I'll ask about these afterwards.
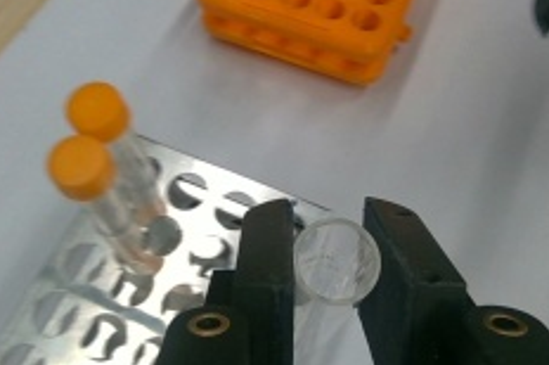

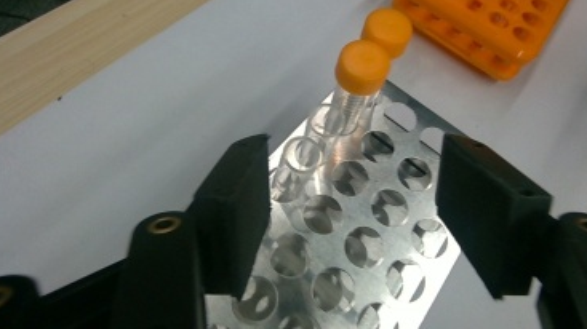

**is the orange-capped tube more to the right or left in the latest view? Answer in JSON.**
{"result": "right"}

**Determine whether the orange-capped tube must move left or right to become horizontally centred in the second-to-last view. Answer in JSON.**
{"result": "right"}

